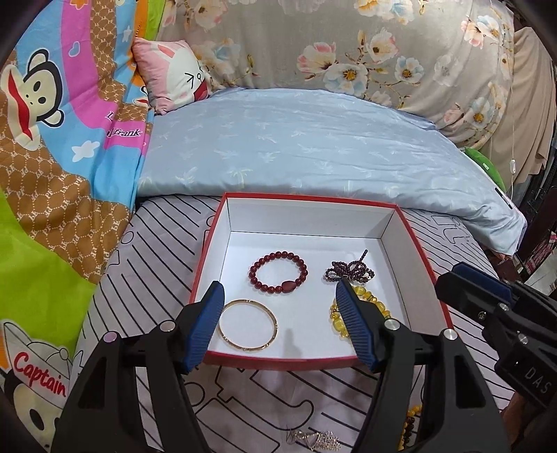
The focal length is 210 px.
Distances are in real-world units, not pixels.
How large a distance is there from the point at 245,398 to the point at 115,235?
29.7cm

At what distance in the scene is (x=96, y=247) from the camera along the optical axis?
0.841 feet

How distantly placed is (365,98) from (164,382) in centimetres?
121.5

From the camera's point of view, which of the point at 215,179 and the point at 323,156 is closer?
the point at 215,179

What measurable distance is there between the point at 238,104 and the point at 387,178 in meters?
0.605

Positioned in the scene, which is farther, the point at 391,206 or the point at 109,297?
the point at 391,206

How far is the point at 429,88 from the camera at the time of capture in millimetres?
729

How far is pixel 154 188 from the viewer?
0.314m

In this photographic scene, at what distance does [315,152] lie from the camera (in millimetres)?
418

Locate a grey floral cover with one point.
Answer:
[348, 45]

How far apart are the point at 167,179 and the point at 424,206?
18.66 inches

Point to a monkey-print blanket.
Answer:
(62, 122)

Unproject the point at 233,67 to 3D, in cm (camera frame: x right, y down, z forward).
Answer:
(-21.0, -74.4, 78.7)

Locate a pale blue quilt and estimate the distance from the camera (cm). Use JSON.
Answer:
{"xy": [313, 146], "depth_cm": 43.9}

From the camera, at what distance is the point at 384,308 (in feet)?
0.693

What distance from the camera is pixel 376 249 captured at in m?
0.283

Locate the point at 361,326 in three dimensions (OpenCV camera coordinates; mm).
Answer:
(35, 42, 79)

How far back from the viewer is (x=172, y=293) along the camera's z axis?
21.2 centimetres

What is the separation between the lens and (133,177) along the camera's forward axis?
0.307m
